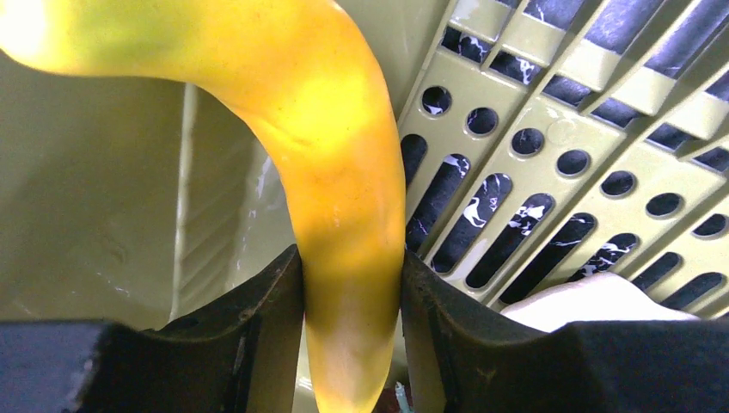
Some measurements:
Depth estimate for the point at (322, 132), please. Report lengths in millimetres.

90

How much distance lies between the point at (450, 70) and the yellow toy banana at (335, 146), point to point (millimetres)?

45

is the yellow toy banana at (335, 146) further away than 74 mm from cam

Yes

is the point at (450, 70) behind the point at (359, 55) depth-wise

Yes

